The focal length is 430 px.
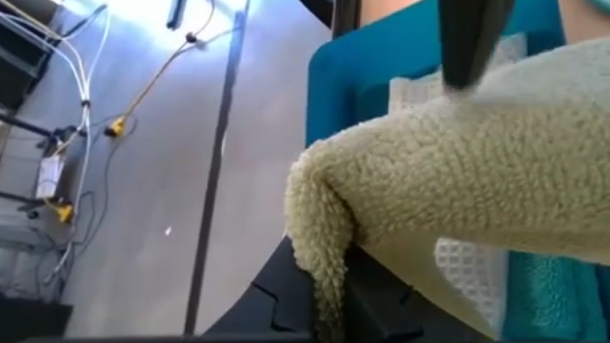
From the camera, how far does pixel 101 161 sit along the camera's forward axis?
108.17 inches

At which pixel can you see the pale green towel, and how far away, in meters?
(322, 262), 0.083 meters

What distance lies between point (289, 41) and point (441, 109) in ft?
6.340

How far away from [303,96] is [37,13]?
11.922 feet

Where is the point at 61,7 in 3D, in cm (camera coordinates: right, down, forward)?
(-248.7, -167.8, 428.3)

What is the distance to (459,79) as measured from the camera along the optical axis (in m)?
0.084

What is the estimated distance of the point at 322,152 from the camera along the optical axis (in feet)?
0.296

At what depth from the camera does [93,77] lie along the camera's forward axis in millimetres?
3271

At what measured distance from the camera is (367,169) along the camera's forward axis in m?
0.087

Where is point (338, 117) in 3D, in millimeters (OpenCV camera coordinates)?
(29, -48, 386)

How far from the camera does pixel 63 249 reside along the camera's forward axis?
2.682 meters

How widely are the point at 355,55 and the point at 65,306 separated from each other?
8.781ft

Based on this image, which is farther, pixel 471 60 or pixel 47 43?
pixel 47 43

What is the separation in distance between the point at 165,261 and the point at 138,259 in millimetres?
241

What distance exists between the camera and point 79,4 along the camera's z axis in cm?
400.5

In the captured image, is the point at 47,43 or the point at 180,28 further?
the point at 47,43

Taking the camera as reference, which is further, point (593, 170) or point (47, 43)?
point (47, 43)

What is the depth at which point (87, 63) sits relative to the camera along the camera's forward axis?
11.310 ft
